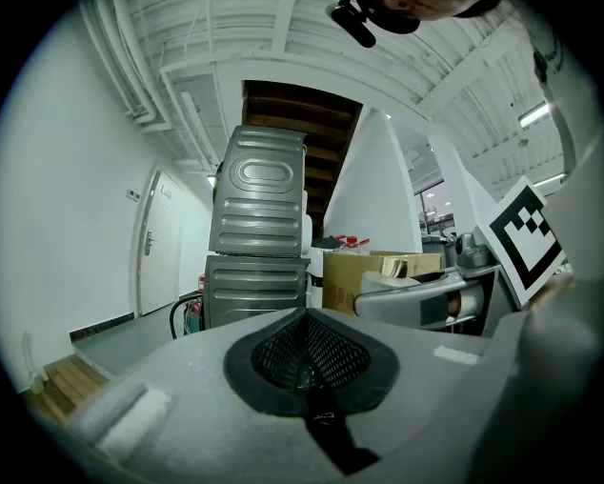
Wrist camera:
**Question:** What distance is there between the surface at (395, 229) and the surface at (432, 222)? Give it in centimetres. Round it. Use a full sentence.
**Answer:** The vector from the surface at (395, 229) to the surface at (432, 222) has a length of 528 centimetres.

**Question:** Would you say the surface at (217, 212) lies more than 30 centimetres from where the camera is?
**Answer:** Yes.

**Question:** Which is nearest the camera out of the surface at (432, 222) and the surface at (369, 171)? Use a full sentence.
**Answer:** Comparing the surface at (432, 222) and the surface at (369, 171), the smaller distance from the camera belongs to the surface at (369, 171).

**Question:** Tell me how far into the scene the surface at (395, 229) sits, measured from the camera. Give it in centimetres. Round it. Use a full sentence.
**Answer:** The distance between the lens and the surface at (395, 229) is 102 centimetres.

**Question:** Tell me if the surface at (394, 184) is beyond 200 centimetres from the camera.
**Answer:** No.

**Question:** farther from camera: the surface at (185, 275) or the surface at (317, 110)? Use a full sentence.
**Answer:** Of the surface at (185, 275) and the surface at (317, 110), the camera is farther from the surface at (185, 275).

